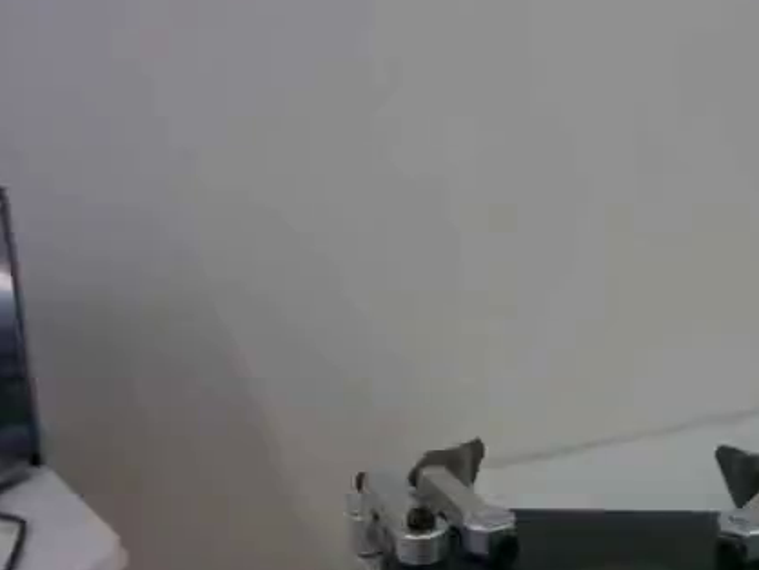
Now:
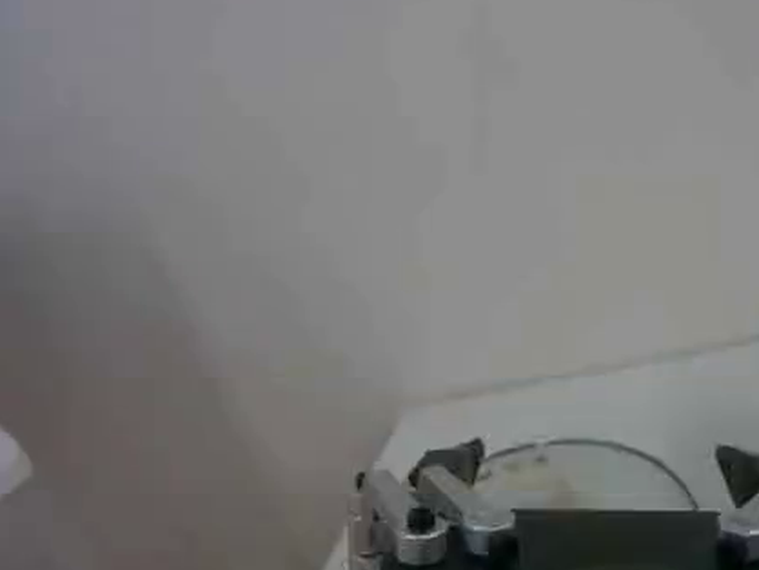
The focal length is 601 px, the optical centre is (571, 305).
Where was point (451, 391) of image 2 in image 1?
[499, 456]
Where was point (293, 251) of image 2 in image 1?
[351, 325]
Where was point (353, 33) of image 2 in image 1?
[409, 125]
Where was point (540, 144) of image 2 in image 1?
[583, 220]
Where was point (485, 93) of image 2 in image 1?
[531, 175]
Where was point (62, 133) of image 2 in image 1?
[148, 223]
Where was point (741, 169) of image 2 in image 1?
out of view
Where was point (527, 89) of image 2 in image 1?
[571, 170]
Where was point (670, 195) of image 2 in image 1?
[710, 264]
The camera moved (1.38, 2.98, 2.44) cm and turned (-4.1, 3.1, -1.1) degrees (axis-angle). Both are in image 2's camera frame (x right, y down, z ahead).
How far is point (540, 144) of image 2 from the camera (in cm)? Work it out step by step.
Match in image 1: (583, 220)
Lens distortion: small
With the camera's turn undone = (583, 220) rotated by (4.1, -3.1, 1.1) degrees = (552, 176)
Parallax in y = 176 − 144 = 32 px
Pixels from centre = 176 − 305 = -129 px
Depth = (focal length × move down − pixels from centre × move ahead) ÷ parallax = (601 × 2.98 − (-129) × 2.44) ÷ 32 = (1790.98 − (-314.76)) ÷ 32 = 2105.74 ÷ 32 = 65.8 cm
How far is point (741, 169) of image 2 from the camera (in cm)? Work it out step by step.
Match in image 1: out of view, so can't triangulate
Depth by eye ≈ 66.4 cm
